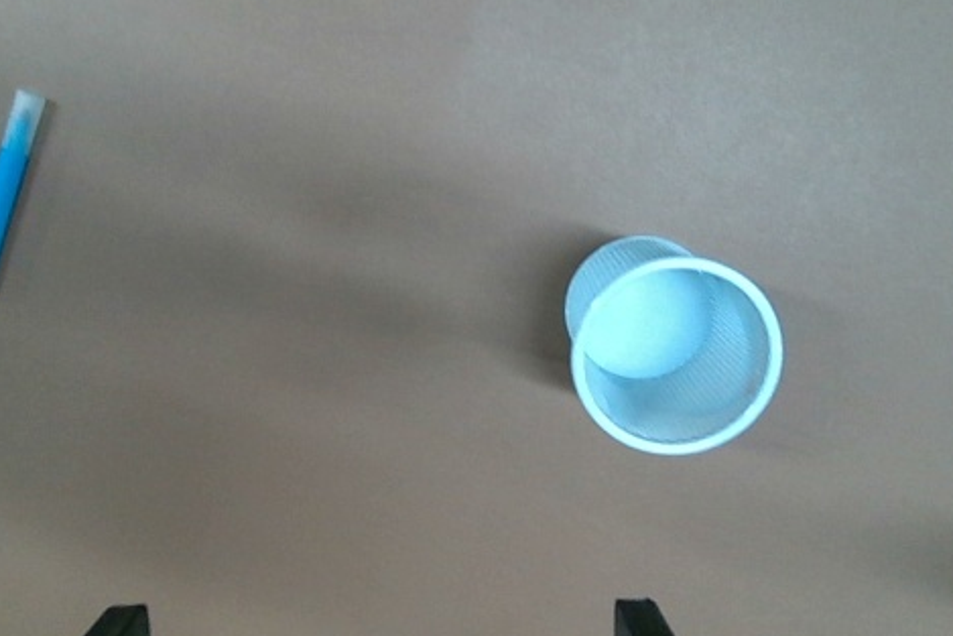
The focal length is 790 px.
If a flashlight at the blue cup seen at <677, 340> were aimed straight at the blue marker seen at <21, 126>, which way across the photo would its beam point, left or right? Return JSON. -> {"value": "left"}
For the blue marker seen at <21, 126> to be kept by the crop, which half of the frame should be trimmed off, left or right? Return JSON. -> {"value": "right"}
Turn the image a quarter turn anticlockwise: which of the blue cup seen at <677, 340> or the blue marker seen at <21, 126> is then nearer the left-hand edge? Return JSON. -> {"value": "the blue marker"}
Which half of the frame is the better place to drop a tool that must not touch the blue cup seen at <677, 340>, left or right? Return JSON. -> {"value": "left"}
